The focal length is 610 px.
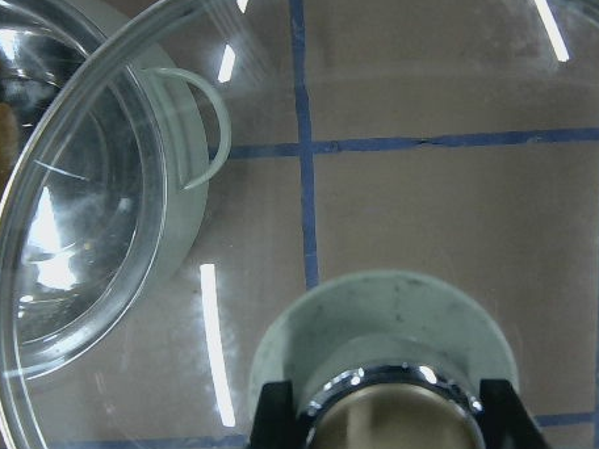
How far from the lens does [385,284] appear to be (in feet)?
0.492

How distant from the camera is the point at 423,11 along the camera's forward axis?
1.425ft

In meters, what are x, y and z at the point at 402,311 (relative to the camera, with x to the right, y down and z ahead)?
(0.025, 0.021, 0.148)

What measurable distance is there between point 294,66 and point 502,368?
341 millimetres

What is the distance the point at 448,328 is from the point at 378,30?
341 mm

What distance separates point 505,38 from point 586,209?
5.93 inches

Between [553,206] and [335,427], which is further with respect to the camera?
[553,206]

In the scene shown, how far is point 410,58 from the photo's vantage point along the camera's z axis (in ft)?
1.470

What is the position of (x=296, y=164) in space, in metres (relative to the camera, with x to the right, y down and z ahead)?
(-0.002, -0.046, 0.468)

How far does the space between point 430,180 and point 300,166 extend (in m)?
0.102

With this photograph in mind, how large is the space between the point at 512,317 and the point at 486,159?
0.431 feet

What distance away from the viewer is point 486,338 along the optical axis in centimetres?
15.2

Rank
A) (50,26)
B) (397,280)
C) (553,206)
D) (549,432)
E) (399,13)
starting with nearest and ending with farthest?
(397,280), (50,26), (399,13), (553,206), (549,432)

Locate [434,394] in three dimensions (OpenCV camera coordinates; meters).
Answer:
(0.029, 0.036, 0.131)

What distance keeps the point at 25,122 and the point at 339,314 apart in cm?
35.6

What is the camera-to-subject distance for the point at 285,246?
48.2 cm

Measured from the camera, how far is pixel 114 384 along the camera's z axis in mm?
446

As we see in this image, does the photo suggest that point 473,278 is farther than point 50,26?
Yes

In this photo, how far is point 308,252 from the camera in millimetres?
482

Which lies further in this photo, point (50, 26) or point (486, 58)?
point (486, 58)

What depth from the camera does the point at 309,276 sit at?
486 millimetres

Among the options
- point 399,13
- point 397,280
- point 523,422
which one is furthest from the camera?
point 399,13

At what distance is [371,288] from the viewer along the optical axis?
0.493 feet
